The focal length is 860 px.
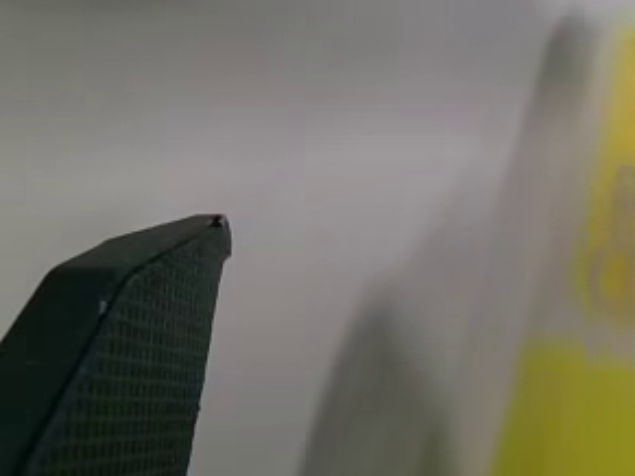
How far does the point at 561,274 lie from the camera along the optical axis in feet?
0.463

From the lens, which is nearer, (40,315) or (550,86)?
(40,315)

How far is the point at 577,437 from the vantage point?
0.124 metres

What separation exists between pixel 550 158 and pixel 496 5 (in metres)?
0.045

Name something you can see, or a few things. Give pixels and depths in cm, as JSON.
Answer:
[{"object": "short chunky highlighter", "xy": [609, 367], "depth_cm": 13.0}]

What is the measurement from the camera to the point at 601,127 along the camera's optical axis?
160 millimetres

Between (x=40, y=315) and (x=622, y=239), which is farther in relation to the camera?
(x=622, y=239)

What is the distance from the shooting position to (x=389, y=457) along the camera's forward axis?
0.411 feet

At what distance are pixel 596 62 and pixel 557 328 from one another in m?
0.066

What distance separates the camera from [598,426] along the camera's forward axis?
0.409ft

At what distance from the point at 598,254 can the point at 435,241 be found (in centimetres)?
2.8

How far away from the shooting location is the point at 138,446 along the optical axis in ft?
0.256

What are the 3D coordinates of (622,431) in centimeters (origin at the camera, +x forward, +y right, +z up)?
(12.4, 4.5, -2.9)

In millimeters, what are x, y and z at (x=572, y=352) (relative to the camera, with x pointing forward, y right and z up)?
(132, 40, -18)

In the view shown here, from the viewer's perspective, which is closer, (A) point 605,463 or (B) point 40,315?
(B) point 40,315

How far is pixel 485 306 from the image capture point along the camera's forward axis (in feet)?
0.455

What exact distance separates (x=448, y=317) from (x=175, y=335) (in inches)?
2.40

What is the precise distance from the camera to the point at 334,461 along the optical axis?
4.94 inches
